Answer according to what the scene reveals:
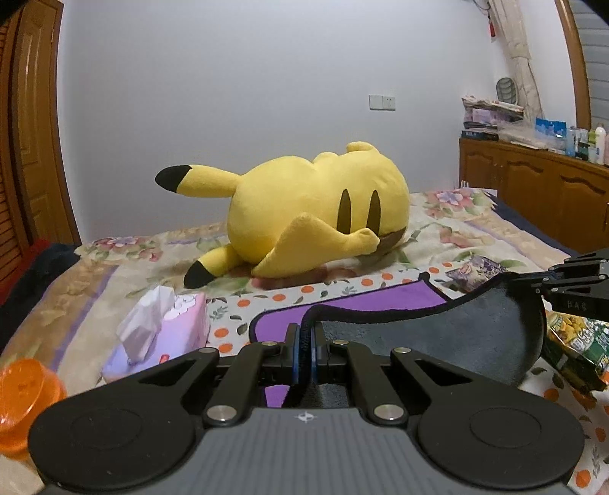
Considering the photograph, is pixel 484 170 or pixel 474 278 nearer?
pixel 474 278

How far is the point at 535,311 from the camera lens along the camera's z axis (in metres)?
0.213

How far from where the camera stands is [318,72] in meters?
1.304

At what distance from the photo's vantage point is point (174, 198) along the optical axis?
4.747 ft

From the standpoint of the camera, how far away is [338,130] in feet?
4.817

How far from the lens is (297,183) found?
0.510m

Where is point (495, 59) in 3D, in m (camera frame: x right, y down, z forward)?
(1.373, -1.496, 1.308)

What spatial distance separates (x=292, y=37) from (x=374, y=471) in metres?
1.725

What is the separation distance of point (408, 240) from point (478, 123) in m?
1.393

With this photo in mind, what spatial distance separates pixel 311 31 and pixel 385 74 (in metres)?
0.500

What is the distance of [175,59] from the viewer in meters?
1.109

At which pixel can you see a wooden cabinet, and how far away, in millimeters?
[533, 183], 1073 millimeters

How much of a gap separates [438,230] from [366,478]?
74.6 cm

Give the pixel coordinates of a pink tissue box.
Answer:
(164, 335)

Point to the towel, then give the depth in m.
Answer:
(438, 331), 0.200 m

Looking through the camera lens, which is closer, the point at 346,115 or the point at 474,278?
the point at 474,278

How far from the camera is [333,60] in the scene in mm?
1286

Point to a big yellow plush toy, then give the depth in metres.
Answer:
[312, 217], 0.434 metres

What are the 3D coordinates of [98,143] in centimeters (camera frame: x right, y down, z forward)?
(-121.6, -69.9, 119.4)

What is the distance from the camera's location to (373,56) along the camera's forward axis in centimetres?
130.0
